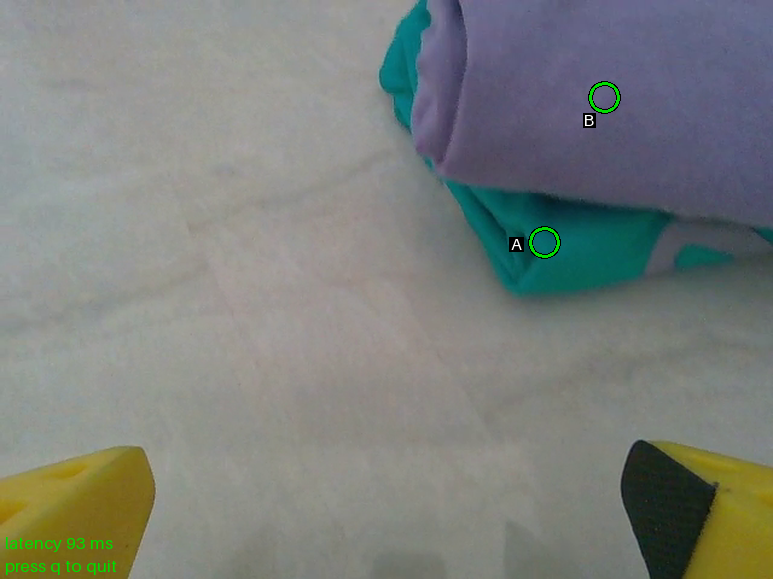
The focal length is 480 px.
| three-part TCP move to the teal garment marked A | right by 5 centimetres / up by 2 centimetres / forward by 8 centimetres |
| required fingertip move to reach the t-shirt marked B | right by 6 centimetres / up by 6 centimetres / forward by 7 centimetres |
